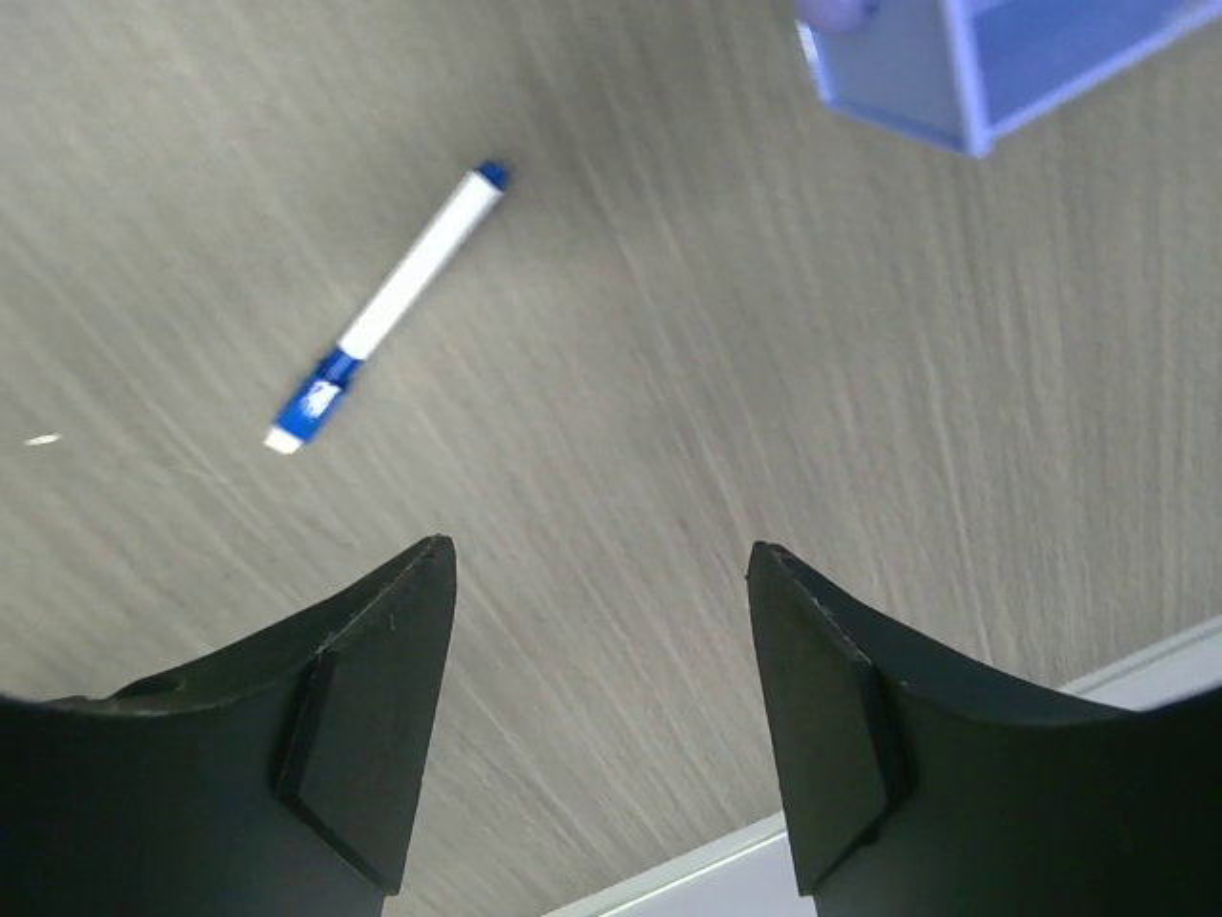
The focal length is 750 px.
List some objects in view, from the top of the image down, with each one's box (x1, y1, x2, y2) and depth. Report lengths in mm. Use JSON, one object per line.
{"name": "blue plastic container", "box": [796, 0, 1222, 157], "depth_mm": 155}
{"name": "blue and white marker", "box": [263, 160, 510, 455], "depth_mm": 212}

